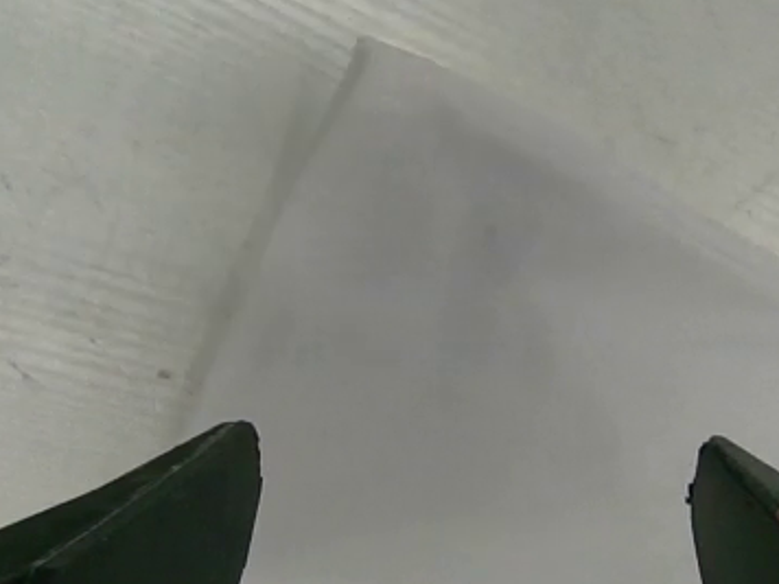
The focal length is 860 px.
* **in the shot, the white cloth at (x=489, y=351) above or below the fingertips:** above
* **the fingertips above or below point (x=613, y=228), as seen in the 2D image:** below
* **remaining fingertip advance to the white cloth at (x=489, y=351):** 0.076m
